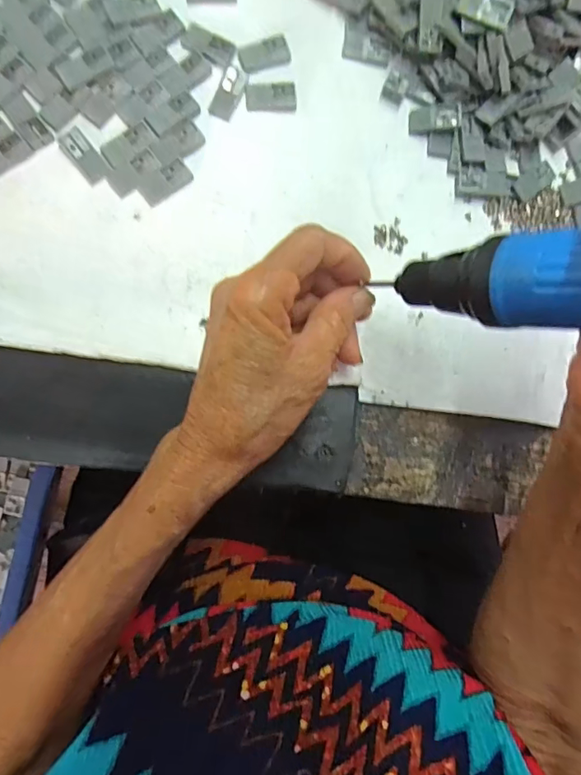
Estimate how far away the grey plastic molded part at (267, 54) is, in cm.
28.0
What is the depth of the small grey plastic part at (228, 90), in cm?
27.6
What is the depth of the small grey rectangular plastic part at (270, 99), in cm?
27.9
